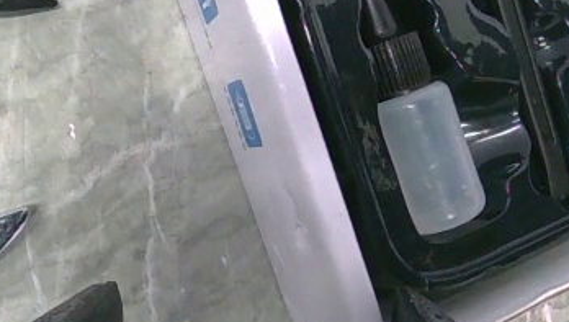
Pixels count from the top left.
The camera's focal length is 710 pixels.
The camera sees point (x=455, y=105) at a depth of 15 cm.
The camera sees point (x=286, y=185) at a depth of 15 cm.
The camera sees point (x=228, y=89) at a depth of 17 cm.
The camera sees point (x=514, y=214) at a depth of 16 cm.
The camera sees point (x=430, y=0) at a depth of 15 cm.
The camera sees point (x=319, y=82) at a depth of 14 cm.
